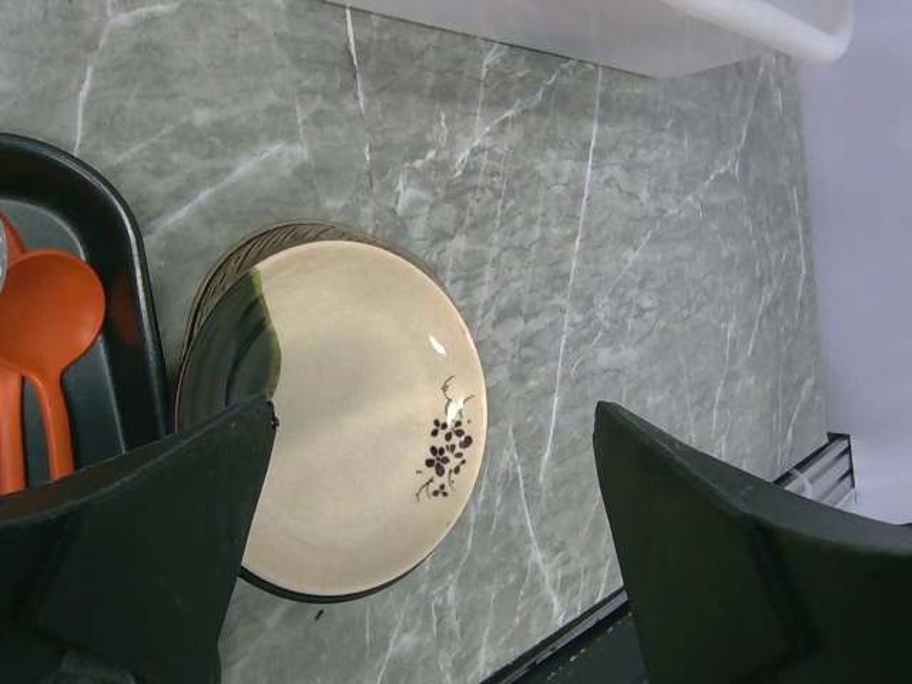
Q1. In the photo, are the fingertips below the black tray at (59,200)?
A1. Yes.

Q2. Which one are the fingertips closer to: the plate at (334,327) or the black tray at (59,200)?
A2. Given the plate at (334,327) and the black tray, the closer one to the gripper is the plate.

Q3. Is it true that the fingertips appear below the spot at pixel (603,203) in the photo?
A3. Yes.

